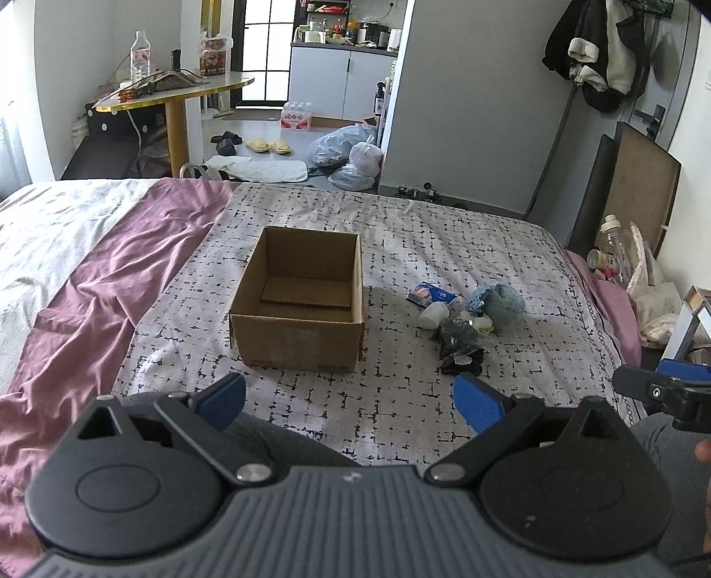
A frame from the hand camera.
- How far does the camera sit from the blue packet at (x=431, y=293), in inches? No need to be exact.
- 21 in
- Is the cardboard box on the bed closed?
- No, it's open.
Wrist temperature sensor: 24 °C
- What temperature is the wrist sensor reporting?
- 24 °C
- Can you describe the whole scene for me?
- An open cardboard box sits on a bed covered with a patterned white and dark sheet, with a few small items and crumpled bags to its right. Behind the bed there is a table with a bottle on it, some plastic bags on the floor, and a kitchen area with white cabinets. The dark gripper fills the bottom of the view, and jackets hang on a door at the upper right.
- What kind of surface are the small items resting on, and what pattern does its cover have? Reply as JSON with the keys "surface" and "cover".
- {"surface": "bed", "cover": "white with dark broken lines"}
